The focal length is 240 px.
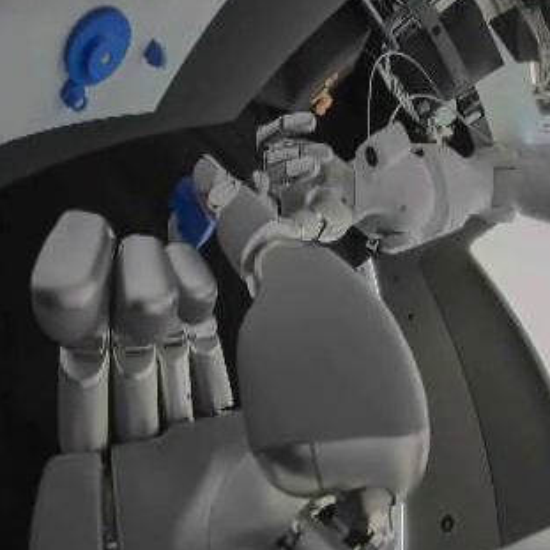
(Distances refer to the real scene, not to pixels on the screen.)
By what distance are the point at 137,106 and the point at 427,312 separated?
2784mm

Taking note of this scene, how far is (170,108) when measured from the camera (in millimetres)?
336

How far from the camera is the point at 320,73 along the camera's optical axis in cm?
115.6

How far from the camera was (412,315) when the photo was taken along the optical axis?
245.0 cm

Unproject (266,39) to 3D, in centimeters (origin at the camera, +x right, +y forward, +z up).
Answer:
(-0.2, 38.3, 36.6)

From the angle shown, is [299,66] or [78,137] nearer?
[78,137]

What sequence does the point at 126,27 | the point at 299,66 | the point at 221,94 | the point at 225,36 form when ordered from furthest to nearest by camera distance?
the point at 299,66
the point at 221,94
the point at 225,36
the point at 126,27

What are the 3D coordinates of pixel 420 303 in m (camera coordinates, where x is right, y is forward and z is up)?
(1.598, 2.405, -0.240)

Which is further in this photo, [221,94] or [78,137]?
[221,94]

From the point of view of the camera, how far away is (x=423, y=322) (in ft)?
7.61

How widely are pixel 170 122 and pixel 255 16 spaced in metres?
0.21

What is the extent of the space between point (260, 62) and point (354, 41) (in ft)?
3.08

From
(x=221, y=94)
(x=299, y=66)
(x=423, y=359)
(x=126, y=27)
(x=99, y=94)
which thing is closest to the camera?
(x=126, y=27)

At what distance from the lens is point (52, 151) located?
0.17m

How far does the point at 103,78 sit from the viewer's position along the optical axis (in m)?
0.14

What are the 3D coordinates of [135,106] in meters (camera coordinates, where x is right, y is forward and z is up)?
(-0.174, 0.246, 0.179)

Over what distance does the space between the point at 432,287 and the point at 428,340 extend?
0.43 m

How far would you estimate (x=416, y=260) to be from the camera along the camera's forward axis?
2548 mm

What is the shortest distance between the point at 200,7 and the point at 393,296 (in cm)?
300.0

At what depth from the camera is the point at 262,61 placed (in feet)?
1.52

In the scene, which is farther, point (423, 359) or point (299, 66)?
point (423, 359)

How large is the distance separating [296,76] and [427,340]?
229.4 cm

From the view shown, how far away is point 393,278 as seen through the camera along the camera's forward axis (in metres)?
2.80
